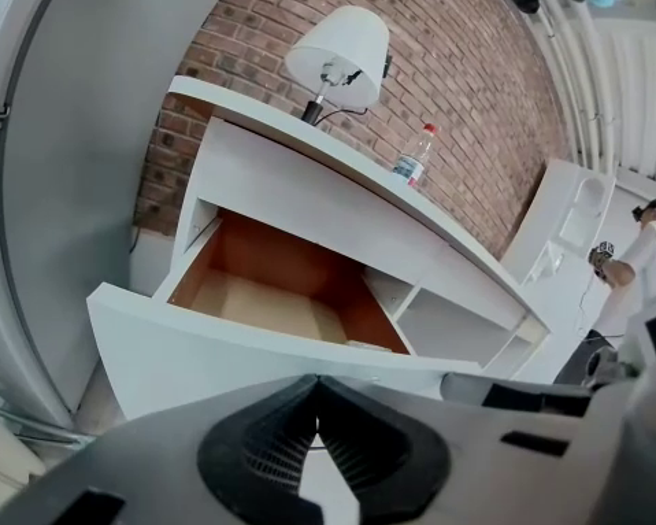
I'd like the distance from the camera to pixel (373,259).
Roughly 0.260 meters

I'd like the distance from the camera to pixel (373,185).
Roughly 0.181 meters

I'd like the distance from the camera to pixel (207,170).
Roughly 0.173 meters

